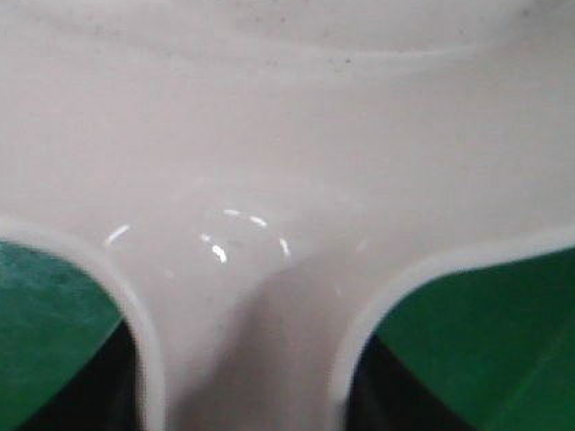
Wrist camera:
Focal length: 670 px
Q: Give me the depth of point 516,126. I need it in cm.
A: Close to 13.1 centimetres.
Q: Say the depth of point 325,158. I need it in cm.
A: That's 12.7 centimetres.
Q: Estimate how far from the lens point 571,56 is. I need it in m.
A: About 0.141 metres from the camera.
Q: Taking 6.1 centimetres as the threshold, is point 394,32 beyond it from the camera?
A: Yes
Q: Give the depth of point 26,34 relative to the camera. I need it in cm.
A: Point 26,34 sits about 13.2 centimetres away.
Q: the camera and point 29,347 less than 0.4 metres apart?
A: Yes
